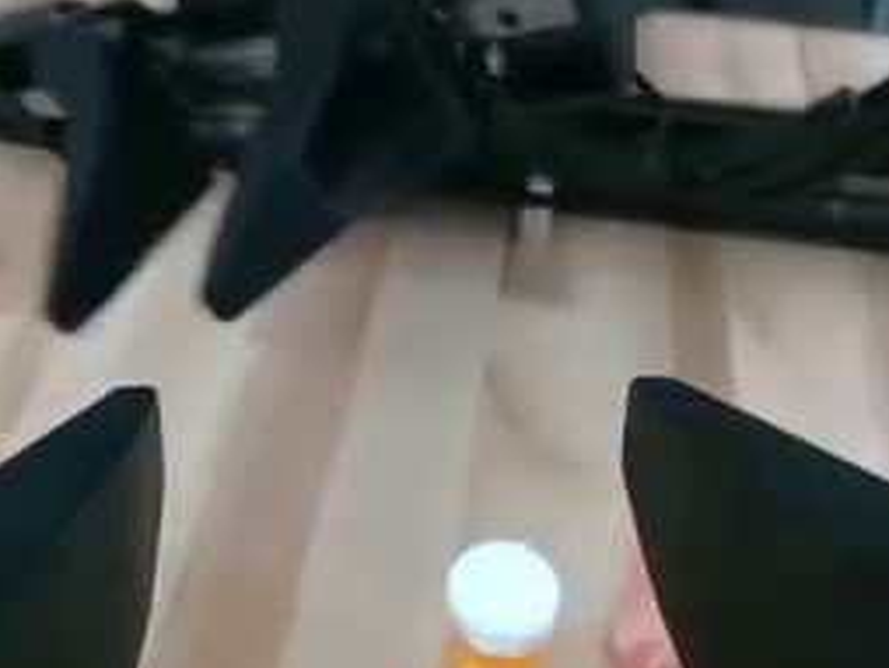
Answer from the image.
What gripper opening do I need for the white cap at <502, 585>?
25 mm

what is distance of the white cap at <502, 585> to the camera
268 mm

